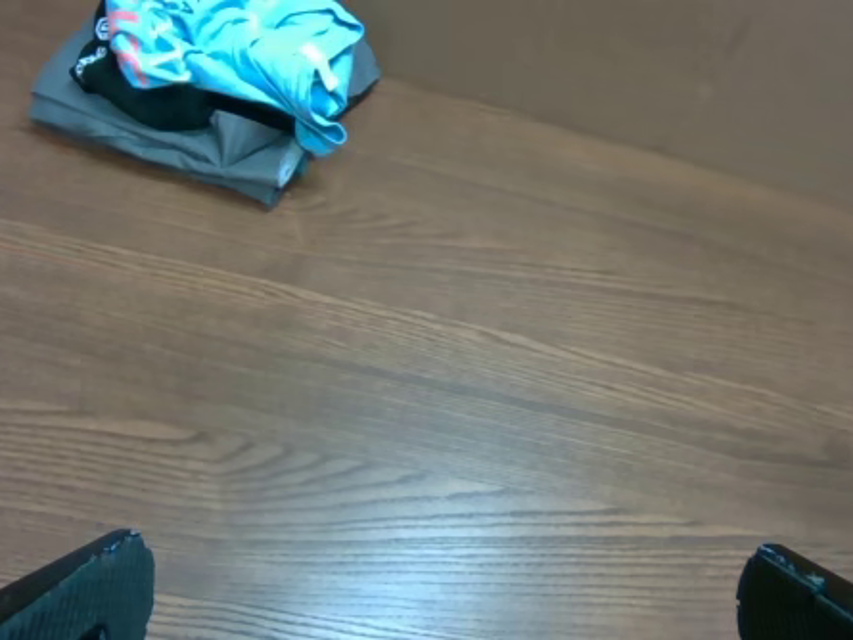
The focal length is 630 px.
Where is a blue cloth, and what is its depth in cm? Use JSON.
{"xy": [263, 50], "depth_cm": 56.5}
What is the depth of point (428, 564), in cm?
47.5
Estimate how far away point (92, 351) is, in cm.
49.6
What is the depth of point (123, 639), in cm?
8.7
